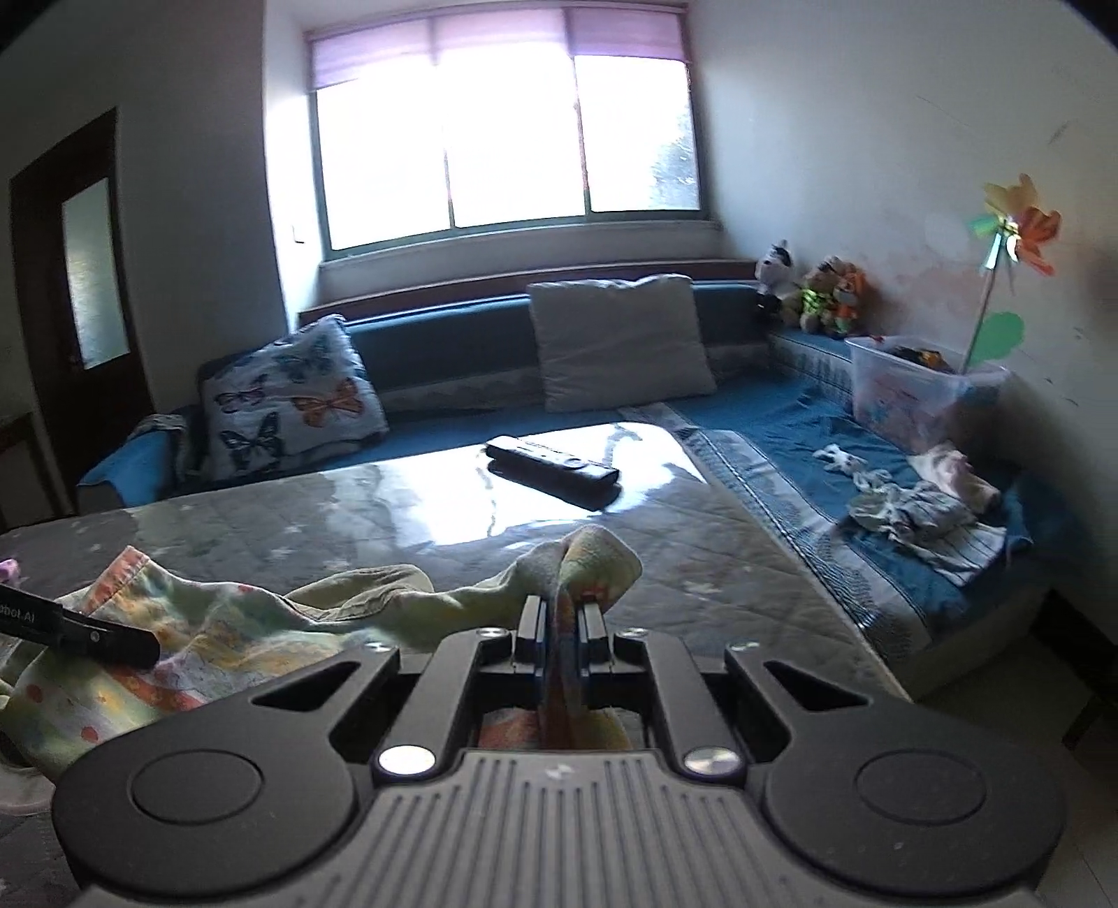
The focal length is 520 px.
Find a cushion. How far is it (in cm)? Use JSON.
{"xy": [615, 341], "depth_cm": 176.7}
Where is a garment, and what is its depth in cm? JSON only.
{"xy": [945, 464], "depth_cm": 91.1}
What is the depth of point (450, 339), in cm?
180.7
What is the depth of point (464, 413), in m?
1.822
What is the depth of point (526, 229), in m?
2.367
